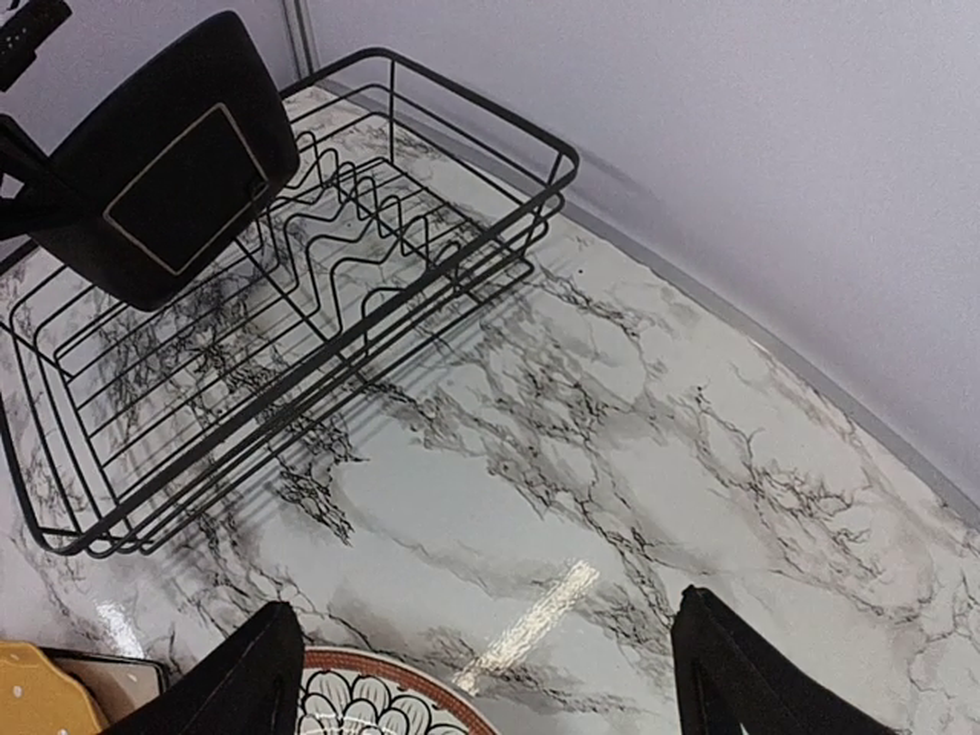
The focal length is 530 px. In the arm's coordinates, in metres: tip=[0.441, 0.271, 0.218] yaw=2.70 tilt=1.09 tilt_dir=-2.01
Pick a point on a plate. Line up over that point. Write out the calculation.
Plate: pixel (356, 692)
Spot straight below the gripper: (483, 673)
Gap right in the picture ≈ -0.067 m
Gap up in the picture ≈ -0.014 m
Picture right, in the arm's axes = (cos(yaw), sin(yaw)) = (cos(2.70), sin(2.70)) = (-0.904, 0.427)
Picture up, in the arm's axes = (-sin(yaw), cos(yaw)) = (-0.427, -0.904)
Move = gap right * picture right + gap up * picture up = -0.067 * (-0.904, 0.427) + (-0.014) * (-0.427, -0.904) = (0.067, -0.016) m
New position = tip + move = (0.441, 0.271) + (0.067, -0.016) = (0.508, 0.255) m
Length of the move = sqrt(0.067^2 + (-0.016)^2) = 0.069 m
Lined up already (within 0.02 m)? 0.069 >= 0.02, so no
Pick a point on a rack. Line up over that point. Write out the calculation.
Rack: pixel (138, 417)
Spot straight below the gripper: (483, 673)
Gap right in the picture ≈ -0.270 m
Gap up in the picture ≈ 0.164 m
Picture right, in the arm's axes = (cos(yaw), sin(yaw)) = (cos(2.70), sin(2.70)) = (-0.904, 0.427)
Picture up, in the arm's axes = (-sin(yaw), cos(yaw)) = (-0.427, -0.904)
Move = gap right * picture right + gap up * picture up = -0.270 * (-0.904, 0.427) + 0.164 * (-0.427, -0.904) = (0.174, -0.264) m
New position = tip + move = (0.441, 0.271) + (0.174, -0.264) = (0.615, 0.007) m
Length of the move = sqrt(0.174^2 + (-0.264)^2) = 0.316 m
Lined up already (within 0.02 m)? 0.316 >= 0.02, so no
